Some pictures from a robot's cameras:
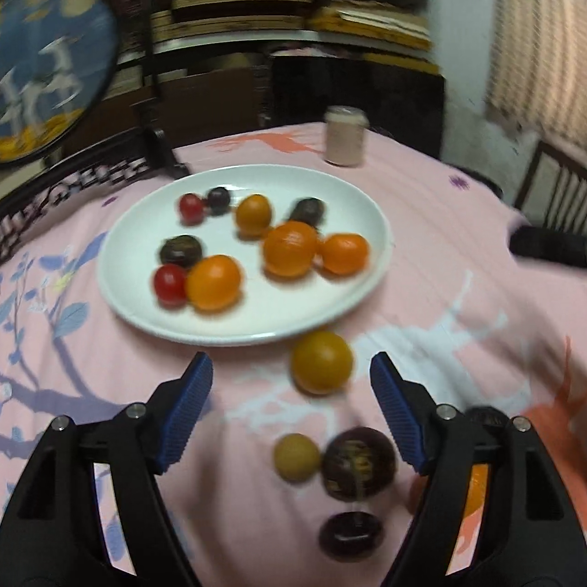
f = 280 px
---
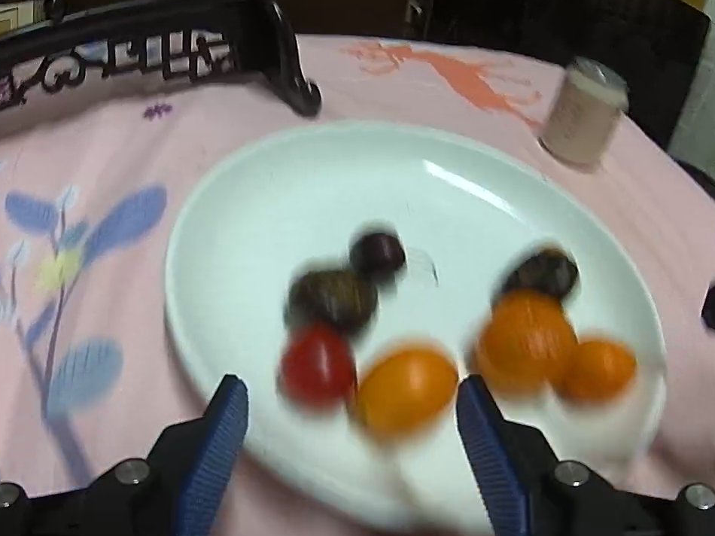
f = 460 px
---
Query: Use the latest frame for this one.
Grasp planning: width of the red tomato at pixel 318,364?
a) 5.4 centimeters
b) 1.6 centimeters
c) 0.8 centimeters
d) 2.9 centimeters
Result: d) 2.9 centimeters
